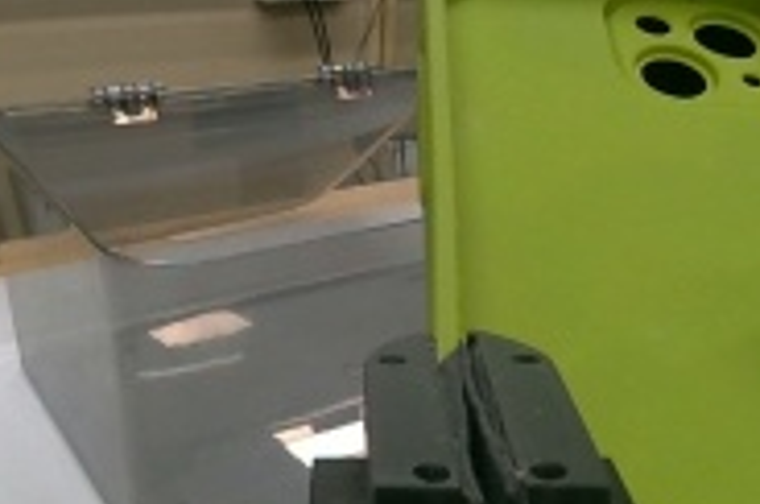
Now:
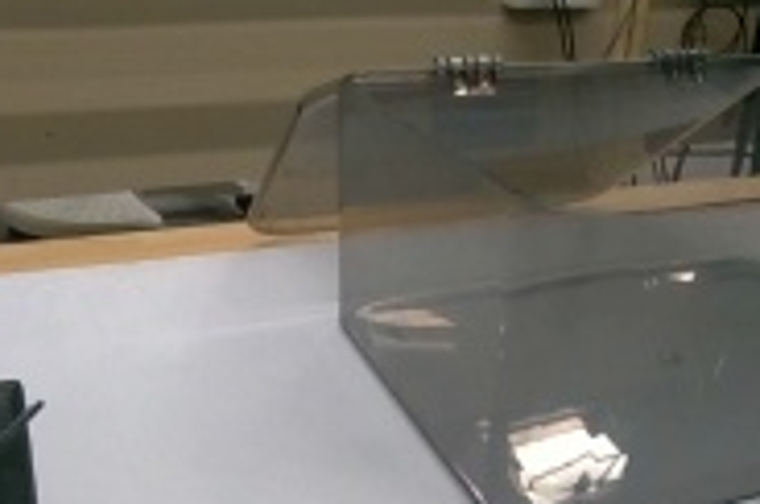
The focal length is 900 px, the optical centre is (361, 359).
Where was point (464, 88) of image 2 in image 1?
[124, 117]
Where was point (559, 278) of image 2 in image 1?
[158, 326]
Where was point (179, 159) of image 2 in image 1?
out of view
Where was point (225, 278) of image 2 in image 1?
out of view
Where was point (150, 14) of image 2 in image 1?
out of view
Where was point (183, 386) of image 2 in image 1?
out of view
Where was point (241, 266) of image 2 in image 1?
out of view
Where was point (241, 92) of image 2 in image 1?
out of view
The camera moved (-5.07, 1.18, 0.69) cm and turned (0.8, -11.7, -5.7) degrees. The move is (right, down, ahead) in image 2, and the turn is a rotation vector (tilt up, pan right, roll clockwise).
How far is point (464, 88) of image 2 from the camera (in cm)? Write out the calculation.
Same point in image 1: (124, 117)
Lens distortion: small
With the camera's turn undone = (124, 117) rotated by (-0.8, 11.7, 5.7) degrees = (337, 125)
Disparity in x = 337 - 464 = -127 px
Pixels from centre = 337 - 361 = -24 px
Depth = (focal length * move right - pixels from centre * move ahead) / disparity = (900 * (-5.07) - (-24) * 0.69) / (-127) = (-4563 - (-16.56)) / (-127) = -4546.44 / (-127) = 35.8 cm
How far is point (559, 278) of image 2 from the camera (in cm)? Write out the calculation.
Same point in image 1: (158, 326)
Lens distortion: small
With the camera's turn undone = (158, 326) rotated by (-0.8, 11.7, 5.7) degrees = (348, 329)
Disparity in x = 348 - 559 = -211 px
Pixels from centre = 348 - 361 = -13 px
Depth = (focal length * move right - pixels from centre * move ahead) / disparity = (900 * (-5.07) - (-13) * 0.69) / (-211) = (-4563 - (-8.97)) / (-211) = -4554.03 / (-211) = 21.6 cm
